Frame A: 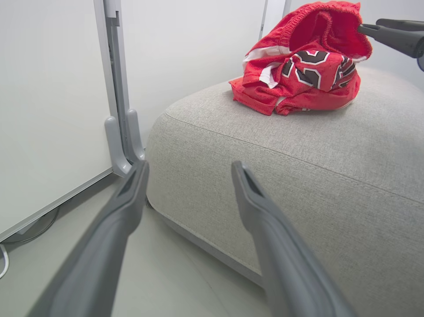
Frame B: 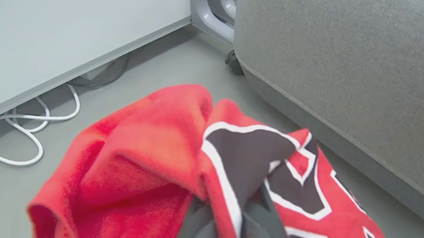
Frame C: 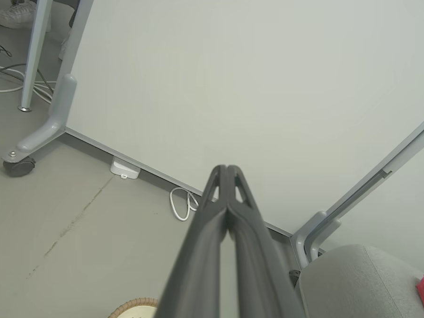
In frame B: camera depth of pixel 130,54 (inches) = 30.7
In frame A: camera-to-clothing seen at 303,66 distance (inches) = 12.4
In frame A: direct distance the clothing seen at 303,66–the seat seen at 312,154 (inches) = 5.1
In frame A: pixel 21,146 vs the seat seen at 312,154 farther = pixel 21,146
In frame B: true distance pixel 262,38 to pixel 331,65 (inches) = 5.2
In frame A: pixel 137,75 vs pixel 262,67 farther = pixel 137,75
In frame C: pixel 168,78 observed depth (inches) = 25.9
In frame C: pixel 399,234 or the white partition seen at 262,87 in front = white partition seen at 262,87
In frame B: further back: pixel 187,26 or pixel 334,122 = pixel 187,26
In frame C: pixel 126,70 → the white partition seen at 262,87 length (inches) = 15.0
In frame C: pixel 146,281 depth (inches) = 23.5
